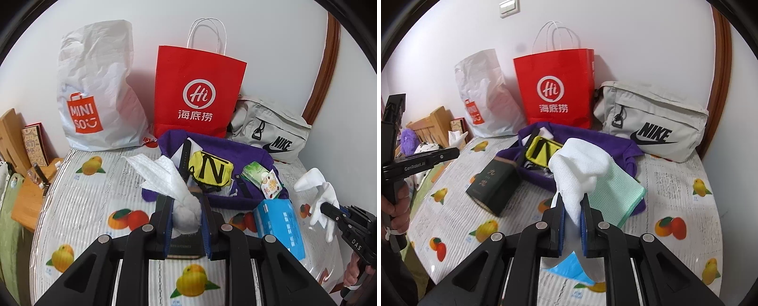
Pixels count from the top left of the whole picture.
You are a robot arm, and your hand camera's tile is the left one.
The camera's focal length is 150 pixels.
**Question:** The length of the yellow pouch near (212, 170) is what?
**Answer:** ~0.107m

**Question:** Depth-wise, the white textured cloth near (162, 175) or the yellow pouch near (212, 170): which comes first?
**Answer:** The white textured cloth

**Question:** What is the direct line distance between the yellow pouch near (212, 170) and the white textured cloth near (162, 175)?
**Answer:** ~0.213m

